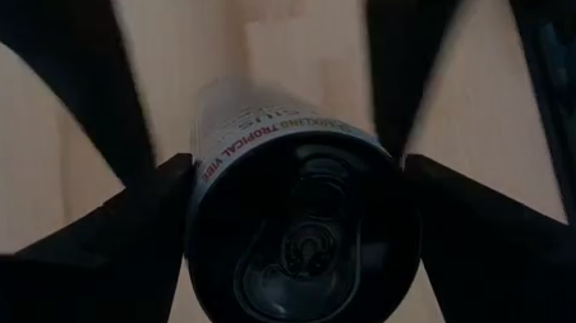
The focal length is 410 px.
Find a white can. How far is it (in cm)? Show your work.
Location: (290, 210)
Edge pixels: (188, 204), (409, 204)
Apparent span = 409 - 188 = 221 px
Physical span ≈ 5.1 cm
Distance from the camera = focal length · physical span / apparent span = 410 · 5.1 / 221 = 9.5 cm
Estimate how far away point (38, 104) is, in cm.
29.0
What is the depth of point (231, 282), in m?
0.09
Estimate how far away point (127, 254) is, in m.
0.07
